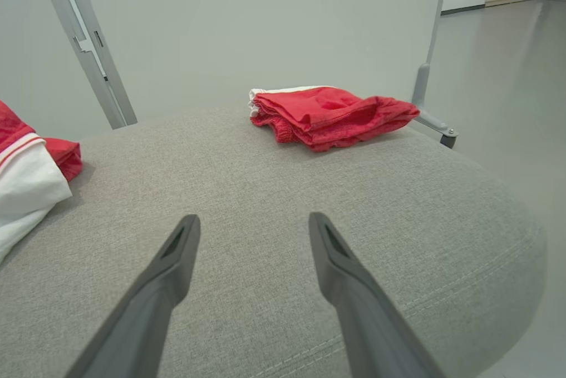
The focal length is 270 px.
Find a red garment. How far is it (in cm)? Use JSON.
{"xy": [321, 117], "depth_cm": 29.4}
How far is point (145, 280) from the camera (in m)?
0.076
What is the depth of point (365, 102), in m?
0.308
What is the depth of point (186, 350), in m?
0.188
